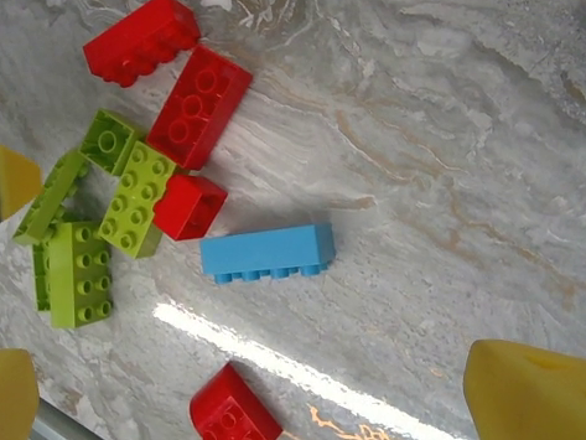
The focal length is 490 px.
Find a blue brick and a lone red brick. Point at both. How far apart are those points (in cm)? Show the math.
Blue brick: pixel (268, 253), depth ≈ 23.9 cm
Lone red brick: pixel (234, 420), depth ≈ 25.4 cm
Gap across the image ≈ 9.2 cm
Depth gap = 25.4 − 23.9 = 1.5 cm
Total distance = √(gap across the image² + depth gap²) = √(9.2² + 1.5²) = 9.3 cm
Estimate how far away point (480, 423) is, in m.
0.090
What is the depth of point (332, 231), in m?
0.258
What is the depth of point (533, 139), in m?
0.222
